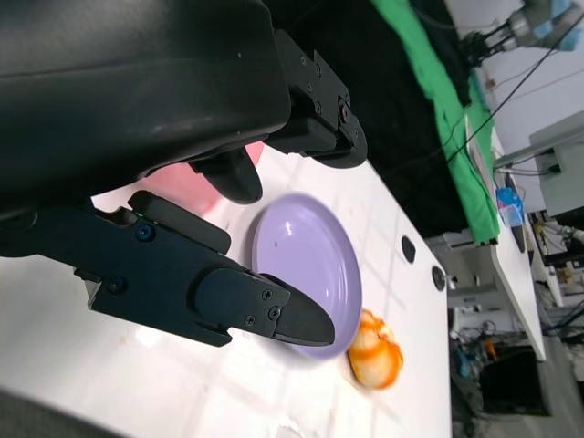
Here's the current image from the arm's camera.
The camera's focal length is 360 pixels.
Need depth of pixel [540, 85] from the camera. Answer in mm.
It's roughly 1926 millimetres from the lens.
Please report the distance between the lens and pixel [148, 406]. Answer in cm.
Somewhere near 26.9 centimetres.
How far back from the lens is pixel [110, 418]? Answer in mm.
Looks like 247 millimetres.
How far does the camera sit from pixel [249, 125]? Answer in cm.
I'd say 8.0 centimetres.
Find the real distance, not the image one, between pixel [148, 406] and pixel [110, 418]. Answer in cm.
Roughly 2.8 centimetres in a straight line.
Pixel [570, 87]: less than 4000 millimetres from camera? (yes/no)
Yes
